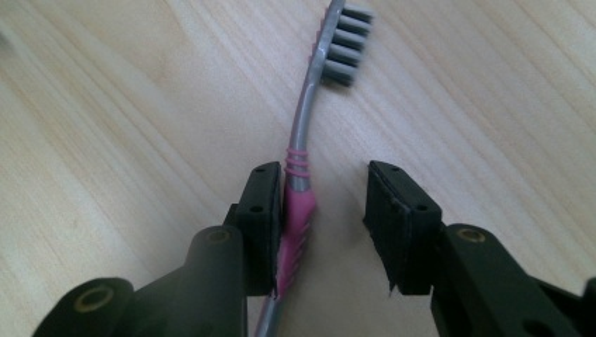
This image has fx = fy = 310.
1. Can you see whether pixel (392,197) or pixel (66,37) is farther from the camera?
pixel (66,37)
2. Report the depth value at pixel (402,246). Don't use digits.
seventy-one millimetres
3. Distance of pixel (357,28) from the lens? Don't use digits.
one hundred eleven millimetres
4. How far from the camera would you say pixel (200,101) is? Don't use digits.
one hundred eighteen millimetres
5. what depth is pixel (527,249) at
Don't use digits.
one hundred seven millimetres
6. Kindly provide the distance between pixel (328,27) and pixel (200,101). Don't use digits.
fifty-five millimetres
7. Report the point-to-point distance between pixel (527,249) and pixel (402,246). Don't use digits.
sixty-nine millimetres
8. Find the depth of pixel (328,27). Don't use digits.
one hundred seven millimetres
